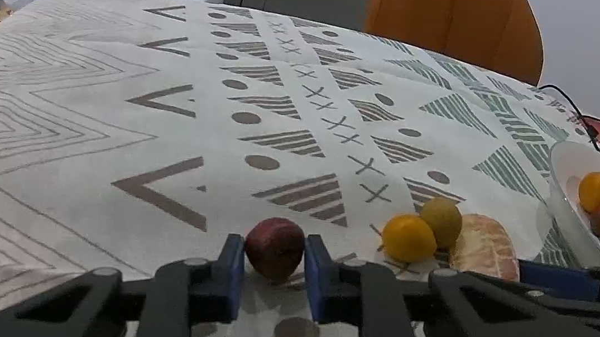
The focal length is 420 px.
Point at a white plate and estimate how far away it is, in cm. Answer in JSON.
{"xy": [573, 159], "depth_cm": 28.9}
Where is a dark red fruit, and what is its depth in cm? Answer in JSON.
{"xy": [275, 242], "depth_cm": 15.7}
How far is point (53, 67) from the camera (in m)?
0.25
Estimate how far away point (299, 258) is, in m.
0.16
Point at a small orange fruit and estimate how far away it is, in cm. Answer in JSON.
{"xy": [408, 240], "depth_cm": 19.1}
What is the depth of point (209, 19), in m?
0.39
